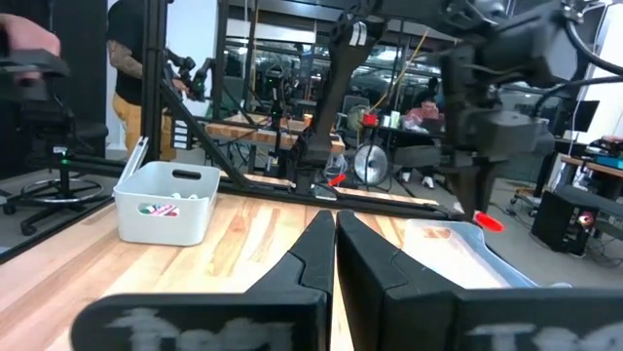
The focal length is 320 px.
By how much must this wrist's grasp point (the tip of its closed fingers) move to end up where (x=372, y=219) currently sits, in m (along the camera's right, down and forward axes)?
(0.133, 0.085, 0.617)

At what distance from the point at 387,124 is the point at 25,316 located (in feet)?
13.556

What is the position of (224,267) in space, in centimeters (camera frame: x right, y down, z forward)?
(-12.1, 13.2, 45.2)

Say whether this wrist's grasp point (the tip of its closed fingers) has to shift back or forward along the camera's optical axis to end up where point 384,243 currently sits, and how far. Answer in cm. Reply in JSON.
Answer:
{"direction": "back", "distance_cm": 2.8}

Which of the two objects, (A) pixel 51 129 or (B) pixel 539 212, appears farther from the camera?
(B) pixel 539 212

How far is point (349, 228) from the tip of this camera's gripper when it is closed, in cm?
1.8

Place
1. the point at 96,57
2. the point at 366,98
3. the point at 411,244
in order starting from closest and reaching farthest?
the point at 411,244 < the point at 96,57 < the point at 366,98

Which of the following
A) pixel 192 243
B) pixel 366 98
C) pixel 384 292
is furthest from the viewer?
pixel 366 98

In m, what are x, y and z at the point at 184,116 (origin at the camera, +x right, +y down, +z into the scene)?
(-0.281, -0.130, 0.714)

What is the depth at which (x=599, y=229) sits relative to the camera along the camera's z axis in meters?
2.922

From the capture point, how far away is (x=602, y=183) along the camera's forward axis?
321.9 centimetres

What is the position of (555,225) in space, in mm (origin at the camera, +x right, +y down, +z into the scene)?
(2331, 485, 2985)

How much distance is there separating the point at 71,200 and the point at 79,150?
1.758 m

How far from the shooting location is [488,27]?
342 millimetres

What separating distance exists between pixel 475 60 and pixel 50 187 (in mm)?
3055

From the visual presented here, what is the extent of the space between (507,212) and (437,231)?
3.804m

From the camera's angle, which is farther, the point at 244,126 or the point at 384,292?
the point at 244,126

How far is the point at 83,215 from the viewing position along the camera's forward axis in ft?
1.766

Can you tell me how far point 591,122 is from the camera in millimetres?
3759

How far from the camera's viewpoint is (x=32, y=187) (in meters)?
2.408

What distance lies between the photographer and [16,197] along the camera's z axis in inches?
88.58

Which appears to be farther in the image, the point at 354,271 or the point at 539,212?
the point at 539,212

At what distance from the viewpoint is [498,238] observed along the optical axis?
3039 mm

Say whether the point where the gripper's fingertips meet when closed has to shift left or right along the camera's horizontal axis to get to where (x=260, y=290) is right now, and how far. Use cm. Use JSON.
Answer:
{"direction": "left", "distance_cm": 2.0}

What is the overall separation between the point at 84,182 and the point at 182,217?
8.755 ft

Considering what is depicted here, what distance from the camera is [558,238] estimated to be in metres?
2.928

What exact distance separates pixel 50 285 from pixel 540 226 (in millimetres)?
3829
